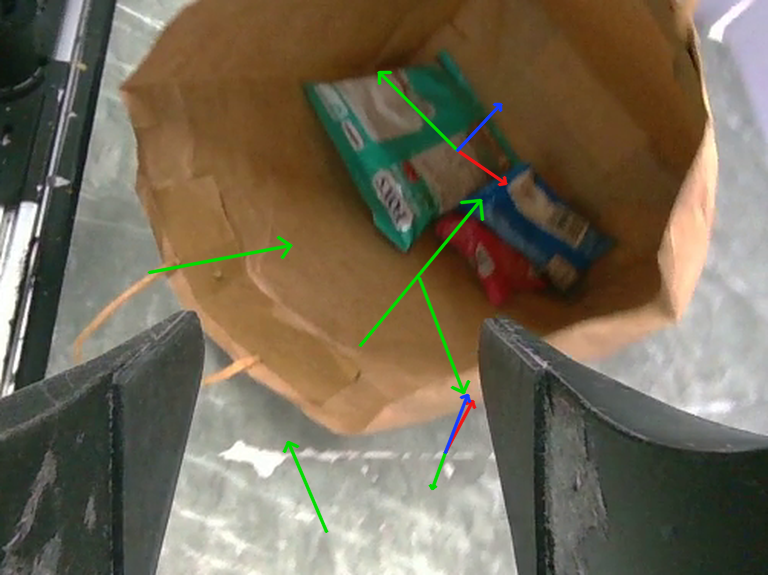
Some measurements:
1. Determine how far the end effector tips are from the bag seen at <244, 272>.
I'd put it at 0.206 m.
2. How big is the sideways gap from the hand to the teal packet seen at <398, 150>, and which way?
For the teal packet seen at <398, 150>: 0.028 m right.
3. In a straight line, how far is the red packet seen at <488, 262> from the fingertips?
Around 0.309 m to the red packet seen at <488, 262>.
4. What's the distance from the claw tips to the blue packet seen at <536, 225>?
I'd put it at 0.342 m.
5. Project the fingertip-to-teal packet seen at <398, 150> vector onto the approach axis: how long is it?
Approx. 0.258 m.
